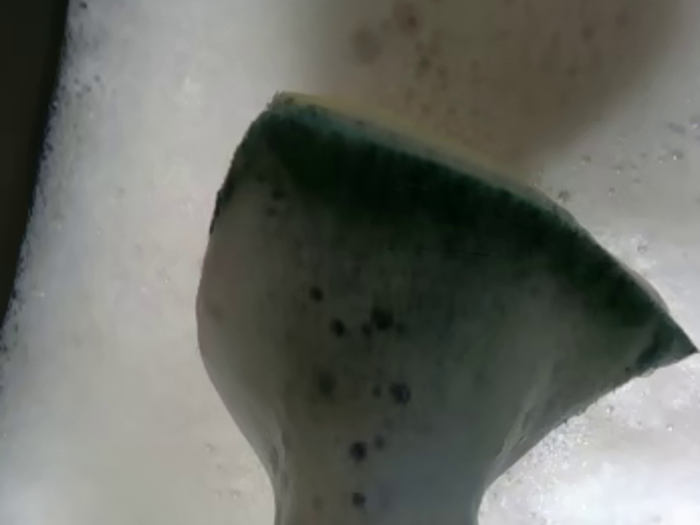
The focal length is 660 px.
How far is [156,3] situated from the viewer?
9.9 centimetres

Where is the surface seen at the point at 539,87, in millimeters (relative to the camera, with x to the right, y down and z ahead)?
(30, -28, 104)

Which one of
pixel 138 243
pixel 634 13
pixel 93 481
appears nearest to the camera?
pixel 634 13

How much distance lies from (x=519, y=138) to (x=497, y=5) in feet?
0.069

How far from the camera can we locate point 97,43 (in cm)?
10.2

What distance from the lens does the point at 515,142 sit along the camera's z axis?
0.109 metres

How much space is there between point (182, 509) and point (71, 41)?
0.107 metres

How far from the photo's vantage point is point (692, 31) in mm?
97

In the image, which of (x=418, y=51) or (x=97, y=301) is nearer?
(x=418, y=51)

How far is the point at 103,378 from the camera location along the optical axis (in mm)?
137

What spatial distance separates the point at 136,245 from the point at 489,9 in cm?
7.3

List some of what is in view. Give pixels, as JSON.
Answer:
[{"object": "green-backed sponge", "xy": [408, 350]}]

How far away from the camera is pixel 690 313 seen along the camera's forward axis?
12.0cm

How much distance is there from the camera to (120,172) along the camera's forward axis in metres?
0.114

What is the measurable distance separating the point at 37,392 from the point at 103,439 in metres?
0.018

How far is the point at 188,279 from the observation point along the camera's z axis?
0.410 ft

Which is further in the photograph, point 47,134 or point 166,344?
point 166,344

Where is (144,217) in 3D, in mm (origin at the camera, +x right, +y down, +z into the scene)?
(-37, -8, 118)
